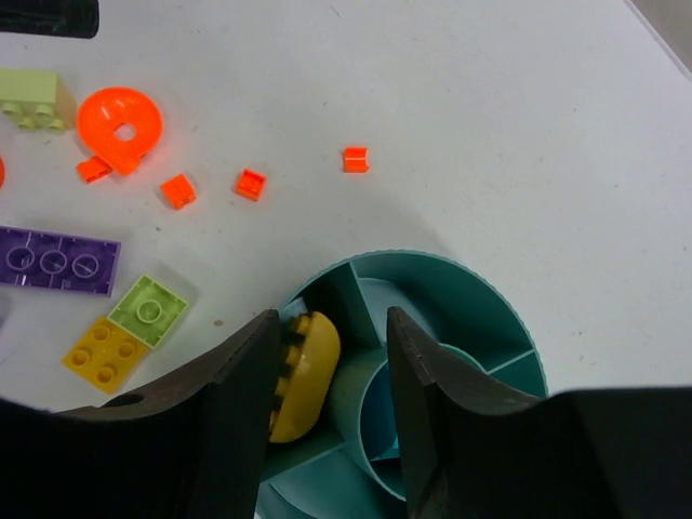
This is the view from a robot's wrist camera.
(1) Edge to edge, how wide is the orange disc located at column 109, row 110? Measure in inches. Round it.
Solution: 2 in.
(2) If I'm looking through this camera, how far away is the orange disc located at column 109, row 110? Measure in inches. Round it.
Solution: 10 in.
